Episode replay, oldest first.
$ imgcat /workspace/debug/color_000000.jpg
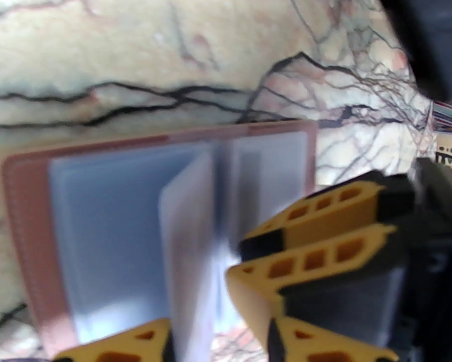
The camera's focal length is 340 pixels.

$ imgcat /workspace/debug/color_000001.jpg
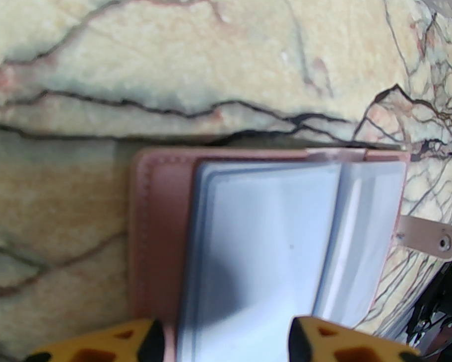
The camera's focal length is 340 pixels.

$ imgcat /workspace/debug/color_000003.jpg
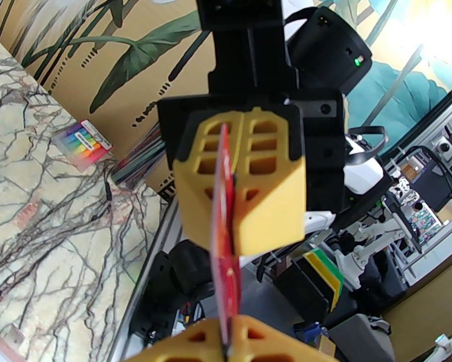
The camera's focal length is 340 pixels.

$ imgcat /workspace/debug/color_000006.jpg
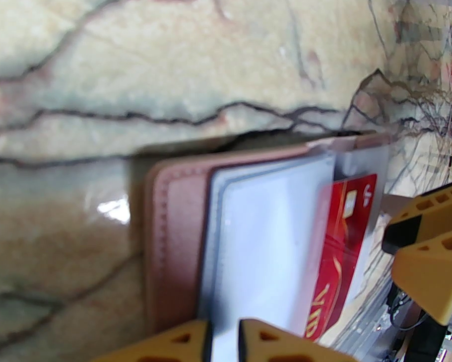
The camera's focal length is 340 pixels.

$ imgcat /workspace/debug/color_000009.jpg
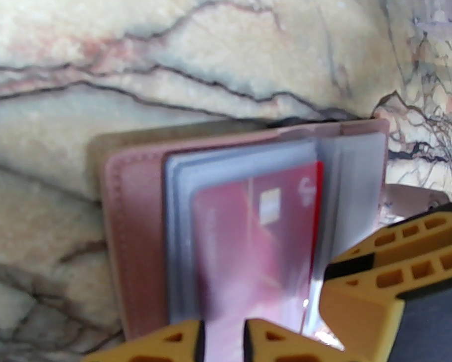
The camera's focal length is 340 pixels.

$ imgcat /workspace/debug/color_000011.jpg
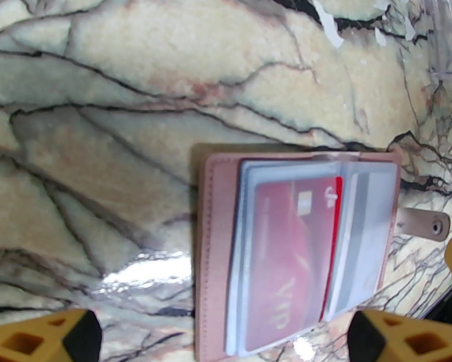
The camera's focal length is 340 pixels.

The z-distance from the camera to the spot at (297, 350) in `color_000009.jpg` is 70 millimetres.
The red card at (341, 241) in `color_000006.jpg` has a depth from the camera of 133 millimetres.
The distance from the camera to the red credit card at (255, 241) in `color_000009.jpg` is 102 millimetres.
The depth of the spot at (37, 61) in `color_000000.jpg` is 80 millimetres.
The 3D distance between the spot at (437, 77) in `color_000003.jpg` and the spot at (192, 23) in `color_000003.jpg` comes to 586 millimetres.
